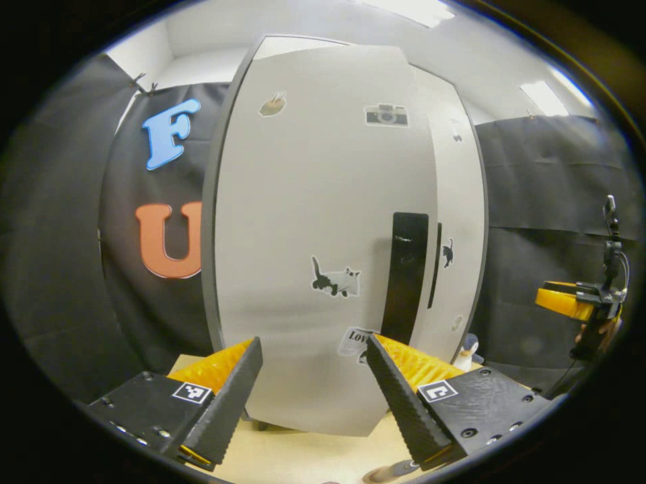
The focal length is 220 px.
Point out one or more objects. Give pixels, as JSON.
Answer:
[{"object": "black handle", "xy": [405, 275]}]

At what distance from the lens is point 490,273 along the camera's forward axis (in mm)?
829

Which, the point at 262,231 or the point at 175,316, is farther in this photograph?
the point at 175,316

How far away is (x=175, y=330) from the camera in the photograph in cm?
69.0

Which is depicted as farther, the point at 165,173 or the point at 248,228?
the point at 165,173

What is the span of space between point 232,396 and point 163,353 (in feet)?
3.417

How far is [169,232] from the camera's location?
2.216 ft

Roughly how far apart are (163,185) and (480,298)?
1546mm

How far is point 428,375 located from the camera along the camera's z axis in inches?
3.14

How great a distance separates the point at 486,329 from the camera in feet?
2.720

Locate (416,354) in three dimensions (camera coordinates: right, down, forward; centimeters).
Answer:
(5.7, 7.6, 10.4)

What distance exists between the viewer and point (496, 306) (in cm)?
82.1

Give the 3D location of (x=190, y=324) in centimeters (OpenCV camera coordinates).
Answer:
(-55.5, 39.1, 71.9)

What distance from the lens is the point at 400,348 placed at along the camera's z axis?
11.5 cm

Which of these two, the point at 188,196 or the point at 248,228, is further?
the point at 188,196

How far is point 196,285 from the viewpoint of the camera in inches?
28.64

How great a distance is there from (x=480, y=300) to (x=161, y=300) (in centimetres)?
147.1

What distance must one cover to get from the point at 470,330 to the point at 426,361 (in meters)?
1.131
